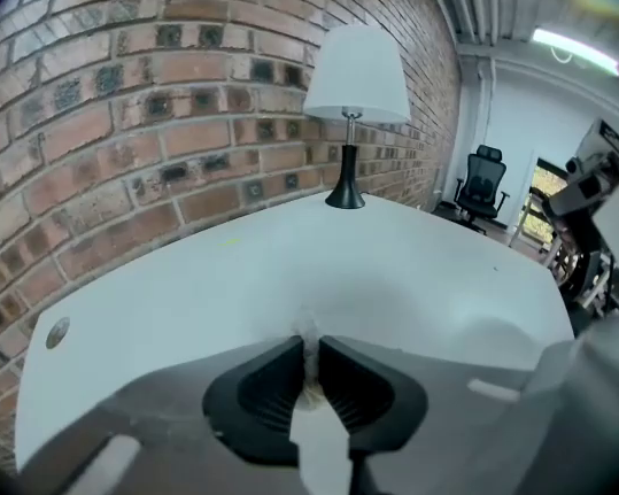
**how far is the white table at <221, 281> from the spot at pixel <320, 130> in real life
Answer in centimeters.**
Approximately 42.2 cm

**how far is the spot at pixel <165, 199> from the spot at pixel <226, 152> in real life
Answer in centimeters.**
Approximately 13.6 cm

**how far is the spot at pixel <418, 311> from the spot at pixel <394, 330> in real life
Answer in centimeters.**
Approximately 3.8 cm

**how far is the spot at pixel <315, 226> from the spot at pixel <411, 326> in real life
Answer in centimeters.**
Approximately 21.8 cm

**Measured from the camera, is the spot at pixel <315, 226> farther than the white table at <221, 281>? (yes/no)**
Yes

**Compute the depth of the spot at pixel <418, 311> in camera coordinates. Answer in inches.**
Approximately 6.1 in

